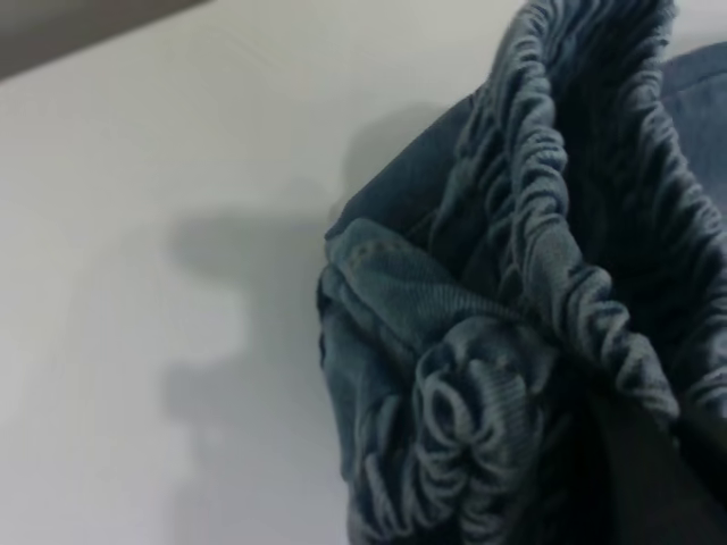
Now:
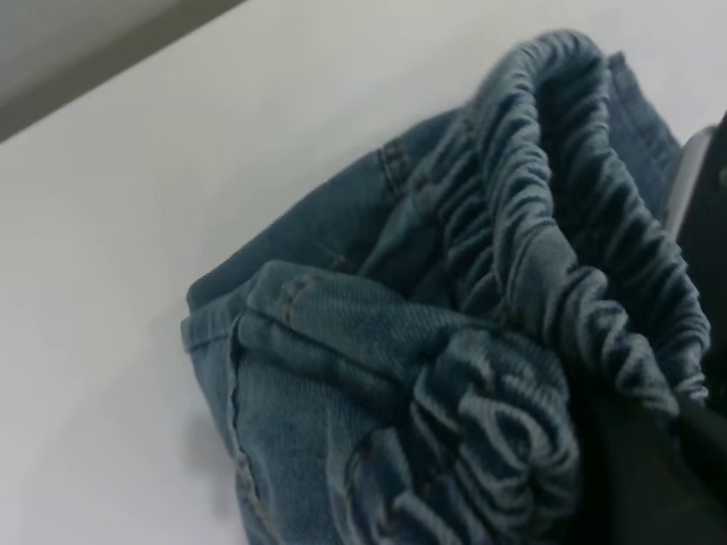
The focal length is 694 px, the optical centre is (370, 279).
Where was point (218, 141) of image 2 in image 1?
[432, 39]
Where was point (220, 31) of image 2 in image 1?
out of view
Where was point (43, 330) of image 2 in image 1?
[242, 197]
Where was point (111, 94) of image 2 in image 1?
out of view
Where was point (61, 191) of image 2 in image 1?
[276, 62]
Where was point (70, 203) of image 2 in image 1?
[283, 76]
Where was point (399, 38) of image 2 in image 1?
out of view
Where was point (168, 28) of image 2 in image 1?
out of view
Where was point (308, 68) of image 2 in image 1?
out of view
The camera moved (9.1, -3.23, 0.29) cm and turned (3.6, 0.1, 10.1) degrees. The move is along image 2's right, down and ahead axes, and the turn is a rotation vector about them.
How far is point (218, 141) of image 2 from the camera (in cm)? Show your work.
Same point in image 1: (432, 39)
Lens distortion: small
Without the rotation = (432, 39) rotated by (-3.6, -0.1, -10.1) degrees = (391, 80)
Disparity in x = 391 − 218 = 173 px
Pixels from centre = 391 − 370 = 21 px
Depth = (focal length × move right − pixels from centre × move ahead) ÷ disparity = (694 × 9.1 − 21 × 0.29) ÷ 173 = (6315.4 − 6.09) ÷ 173 = 6309.31 ÷ 173 = 36.5 cm
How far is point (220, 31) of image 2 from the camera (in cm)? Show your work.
Same point in image 1: out of view, so can't triangulate
Depth by eye ≈ 37.3 cm
